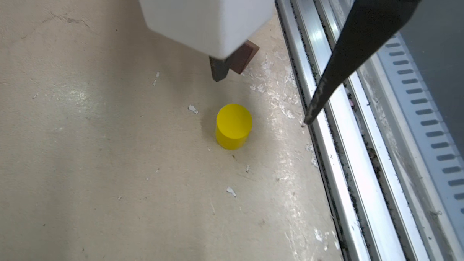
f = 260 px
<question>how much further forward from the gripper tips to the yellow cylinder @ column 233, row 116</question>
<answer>About 13.1cm, forward only.</answer>
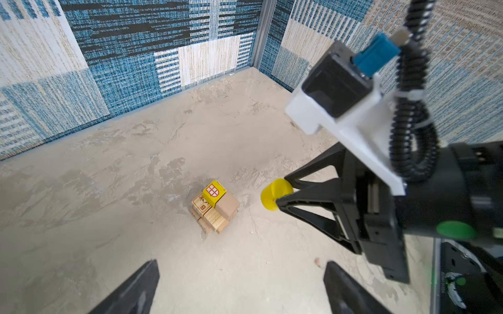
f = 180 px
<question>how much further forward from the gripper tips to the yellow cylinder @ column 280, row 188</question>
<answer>About 10.4cm, forward only.</answer>
